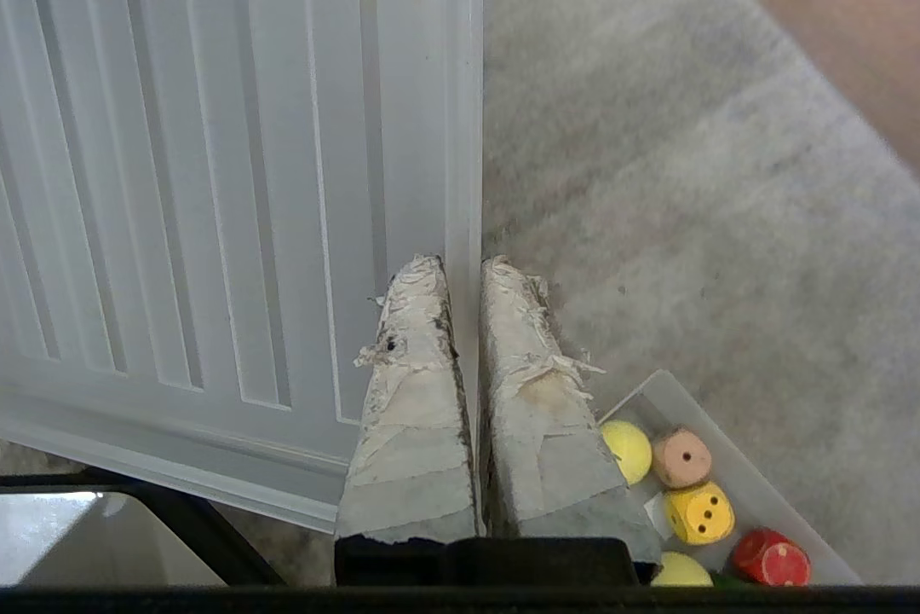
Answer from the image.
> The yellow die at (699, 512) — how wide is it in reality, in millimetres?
I'd estimate 58 mm.
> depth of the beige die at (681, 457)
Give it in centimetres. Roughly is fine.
I'd estimate 53 cm.
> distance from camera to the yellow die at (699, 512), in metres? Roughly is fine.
It's roughly 0.52 m from the lens.
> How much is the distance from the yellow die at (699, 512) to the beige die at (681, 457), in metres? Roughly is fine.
Roughly 0.05 m in a straight line.
